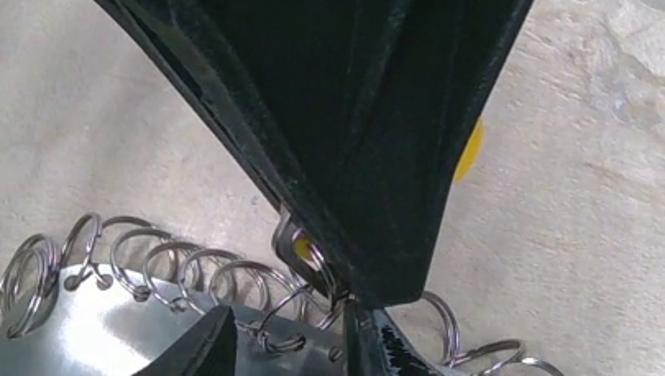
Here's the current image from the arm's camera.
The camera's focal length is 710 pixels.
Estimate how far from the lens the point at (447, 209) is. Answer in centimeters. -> Roughly 18.7 cm from the viewpoint.
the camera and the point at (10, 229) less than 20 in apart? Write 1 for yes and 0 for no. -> 1
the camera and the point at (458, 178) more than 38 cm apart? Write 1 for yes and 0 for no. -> 0
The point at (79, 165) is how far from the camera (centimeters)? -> Close to 20.8 cm.
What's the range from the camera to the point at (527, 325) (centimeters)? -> The camera is 16.7 cm from the point at (527, 325).
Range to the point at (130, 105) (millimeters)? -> Roughly 219 mm.
